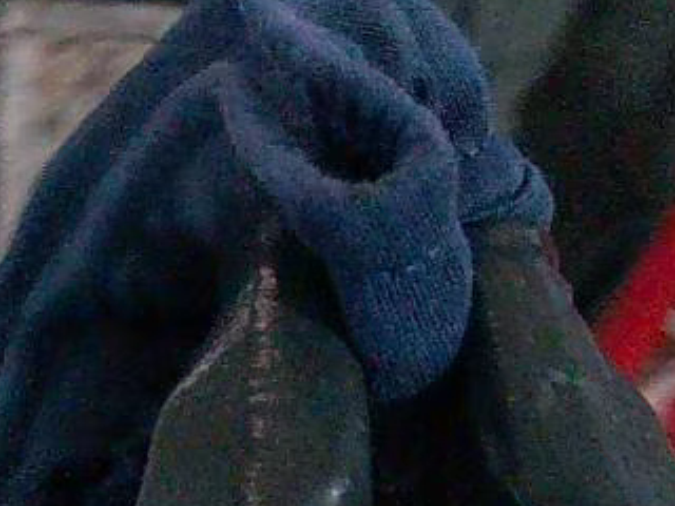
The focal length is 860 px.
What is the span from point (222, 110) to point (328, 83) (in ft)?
0.055

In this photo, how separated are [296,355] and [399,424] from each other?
13mm

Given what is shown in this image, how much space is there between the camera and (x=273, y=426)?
0.195 ft

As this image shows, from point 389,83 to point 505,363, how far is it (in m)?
0.024

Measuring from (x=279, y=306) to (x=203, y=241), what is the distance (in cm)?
3.3

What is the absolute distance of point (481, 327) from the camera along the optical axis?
68mm

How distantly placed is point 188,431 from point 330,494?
11 millimetres

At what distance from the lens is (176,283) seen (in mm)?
103

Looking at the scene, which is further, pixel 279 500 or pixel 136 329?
pixel 136 329

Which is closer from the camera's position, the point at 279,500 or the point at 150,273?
the point at 279,500

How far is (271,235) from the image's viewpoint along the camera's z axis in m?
0.072

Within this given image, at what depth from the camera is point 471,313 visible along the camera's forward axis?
6.9 cm

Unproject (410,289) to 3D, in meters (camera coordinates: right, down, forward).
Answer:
(0.005, 0.003, 0.065)

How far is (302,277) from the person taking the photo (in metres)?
0.069

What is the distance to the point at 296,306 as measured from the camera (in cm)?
6.6

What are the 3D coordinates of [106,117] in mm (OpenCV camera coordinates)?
(-30, -18, 112)

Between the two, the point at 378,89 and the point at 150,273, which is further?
the point at 150,273

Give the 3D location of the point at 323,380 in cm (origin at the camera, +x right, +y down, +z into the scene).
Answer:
(-0.1, 0.9, 6.2)

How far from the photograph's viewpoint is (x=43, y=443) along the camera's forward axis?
110 mm

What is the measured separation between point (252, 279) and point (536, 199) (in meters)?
0.030

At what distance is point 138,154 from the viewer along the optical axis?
10.1 centimetres
